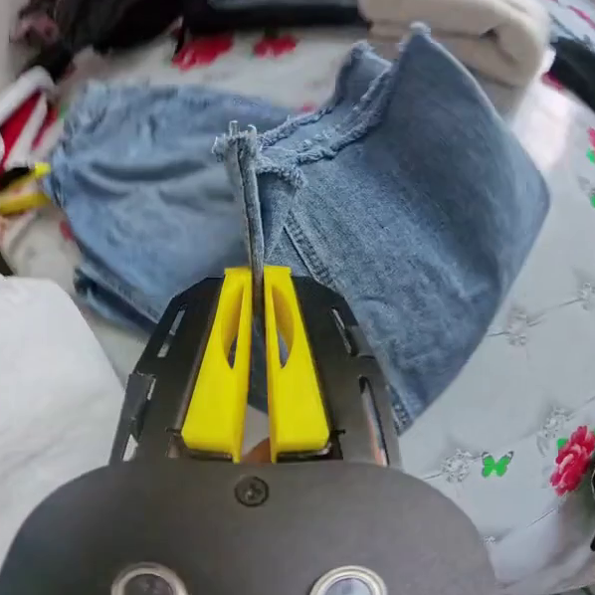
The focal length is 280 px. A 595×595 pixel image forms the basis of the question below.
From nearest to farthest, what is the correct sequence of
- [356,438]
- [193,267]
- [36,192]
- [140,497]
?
[140,497], [356,438], [193,267], [36,192]

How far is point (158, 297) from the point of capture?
271 mm

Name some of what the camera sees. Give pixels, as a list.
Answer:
- cream folded garment (457, 15)

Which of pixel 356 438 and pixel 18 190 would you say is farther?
pixel 18 190

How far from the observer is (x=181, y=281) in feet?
0.886

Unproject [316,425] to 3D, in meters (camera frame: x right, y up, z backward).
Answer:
(0.006, -0.031, -0.065)

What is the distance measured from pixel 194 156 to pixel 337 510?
1.153 ft

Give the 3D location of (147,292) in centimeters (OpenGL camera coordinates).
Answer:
(-16.0, 0.4, -27.4)

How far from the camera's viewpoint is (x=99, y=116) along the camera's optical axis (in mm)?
358

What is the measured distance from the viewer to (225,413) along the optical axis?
2.55 inches

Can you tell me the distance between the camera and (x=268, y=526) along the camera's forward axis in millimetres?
41

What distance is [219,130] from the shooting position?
301 millimetres

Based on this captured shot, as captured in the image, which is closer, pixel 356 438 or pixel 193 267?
pixel 356 438

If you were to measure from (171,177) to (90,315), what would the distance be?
0.216 m

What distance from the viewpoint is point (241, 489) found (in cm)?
4.7

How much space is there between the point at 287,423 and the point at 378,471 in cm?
2.4

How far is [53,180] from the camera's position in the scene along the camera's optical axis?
1.099 feet

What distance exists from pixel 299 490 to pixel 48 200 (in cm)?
60.7
